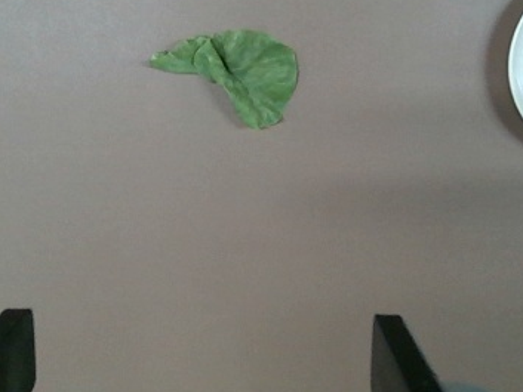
1. In the eye-in-hand camera, how far vertically is the leaf at (257, 68) from the gripper's approach line? Round it.
8 cm up
2. Does the leaf at (257, 68) sit on the left-hand side of the gripper in this picture? Answer yes or no.
no
3. In the direction the fingers point, how far is the leaf at (257, 68) ahead of the jaws? Round it.
43 cm
